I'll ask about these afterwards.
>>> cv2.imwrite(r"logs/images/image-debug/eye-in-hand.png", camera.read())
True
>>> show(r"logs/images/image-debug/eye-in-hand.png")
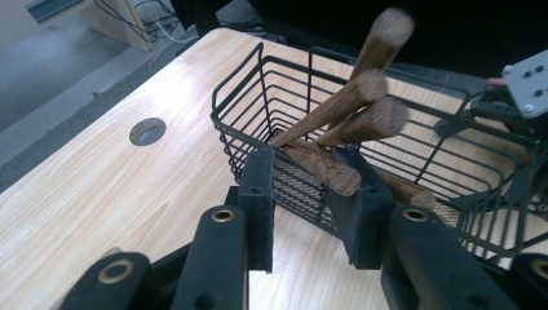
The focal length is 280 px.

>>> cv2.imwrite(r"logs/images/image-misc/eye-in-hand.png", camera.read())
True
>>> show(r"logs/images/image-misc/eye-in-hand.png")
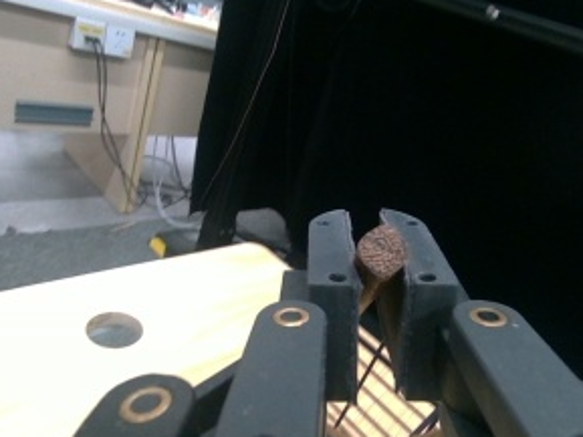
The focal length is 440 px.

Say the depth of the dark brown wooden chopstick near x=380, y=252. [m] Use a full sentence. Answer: As far as I can tell, the dark brown wooden chopstick near x=380, y=252 is 0.086m from the camera.
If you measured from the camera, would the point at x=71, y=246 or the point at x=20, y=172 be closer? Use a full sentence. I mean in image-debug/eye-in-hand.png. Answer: From the camera's viewpoint, the closer of the point at x=71, y=246 and the point at x=20, y=172 is the point at x=71, y=246.
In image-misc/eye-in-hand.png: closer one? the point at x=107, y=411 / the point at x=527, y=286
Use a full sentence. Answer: Of the two, the point at x=107, y=411 and the point at x=527, y=286, the one nearest the camera is the point at x=107, y=411.
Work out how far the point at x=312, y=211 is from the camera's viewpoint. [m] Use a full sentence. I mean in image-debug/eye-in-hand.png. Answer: The point at x=312, y=211 has a depth from the camera of 0.249m.
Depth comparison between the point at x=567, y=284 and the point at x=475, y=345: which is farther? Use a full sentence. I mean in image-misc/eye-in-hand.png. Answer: Checking the point at x=567, y=284 against the point at x=475, y=345, the farther from the camera turns out to be the point at x=567, y=284.
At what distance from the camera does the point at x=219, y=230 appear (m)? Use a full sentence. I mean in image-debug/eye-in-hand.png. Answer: As far as I can tell, the point at x=219, y=230 is 0.062m from the camera.
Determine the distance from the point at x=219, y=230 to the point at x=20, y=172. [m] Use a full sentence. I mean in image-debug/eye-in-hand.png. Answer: The point at x=20, y=172 lies at a distance from the point at x=219, y=230 of about 1.486m.
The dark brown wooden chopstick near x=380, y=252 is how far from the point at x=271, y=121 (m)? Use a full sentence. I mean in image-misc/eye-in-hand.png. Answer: The point at x=271, y=121 and the dark brown wooden chopstick near x=380, y=252 are 1.512m apart.
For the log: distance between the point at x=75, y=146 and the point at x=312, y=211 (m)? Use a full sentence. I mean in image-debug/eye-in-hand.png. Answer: Taking depth into account, the point at x=75, y=146 and the point at x=312, y=211 are 0.330m apart.
